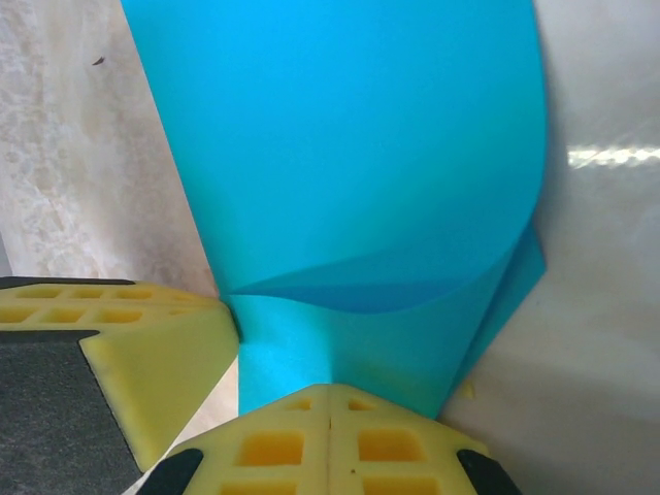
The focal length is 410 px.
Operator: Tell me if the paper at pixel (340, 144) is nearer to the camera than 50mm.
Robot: No.
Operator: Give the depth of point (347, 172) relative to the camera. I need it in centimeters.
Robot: About 7.5cm.
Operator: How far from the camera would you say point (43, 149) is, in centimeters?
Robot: About 22.9cm.
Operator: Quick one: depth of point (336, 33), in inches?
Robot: About 2.7in.
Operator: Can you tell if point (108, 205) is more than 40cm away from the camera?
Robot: No.
